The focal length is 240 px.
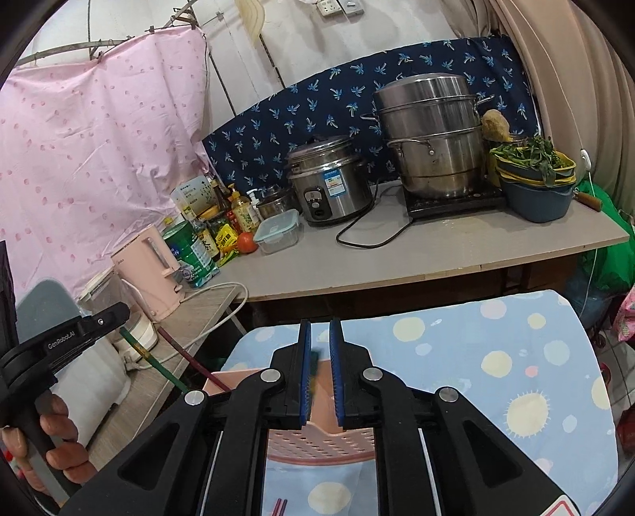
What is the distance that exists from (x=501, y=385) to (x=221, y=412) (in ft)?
1.072

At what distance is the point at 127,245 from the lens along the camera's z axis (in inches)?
19.99

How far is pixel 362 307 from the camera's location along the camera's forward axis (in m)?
0.587

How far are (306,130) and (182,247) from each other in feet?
2.097

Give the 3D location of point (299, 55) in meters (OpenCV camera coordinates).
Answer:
(-0.086, -0.903, 0.761)

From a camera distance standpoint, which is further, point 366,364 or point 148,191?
point 148,191

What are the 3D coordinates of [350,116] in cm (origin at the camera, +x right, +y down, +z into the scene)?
(11.6, -56.4, 79.5)

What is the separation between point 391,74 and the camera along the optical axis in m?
0.653

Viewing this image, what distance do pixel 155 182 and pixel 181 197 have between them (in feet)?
0.463

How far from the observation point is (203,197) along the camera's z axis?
100.2 cm

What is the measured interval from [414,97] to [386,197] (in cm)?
43.5

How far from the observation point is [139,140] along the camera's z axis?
68.6 centimetres

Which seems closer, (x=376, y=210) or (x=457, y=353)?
(x=457, y=353)

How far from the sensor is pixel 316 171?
67.6 centimetres

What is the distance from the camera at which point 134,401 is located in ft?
1.104

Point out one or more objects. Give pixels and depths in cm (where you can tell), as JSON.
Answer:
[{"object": "pale blue dotted tablecloth", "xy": [496, 357], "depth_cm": 26.0}, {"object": "blurred green chopstick", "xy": [313, 371]}]

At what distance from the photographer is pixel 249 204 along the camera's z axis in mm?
941

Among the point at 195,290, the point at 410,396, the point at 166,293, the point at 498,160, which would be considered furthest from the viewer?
the point at 195,290
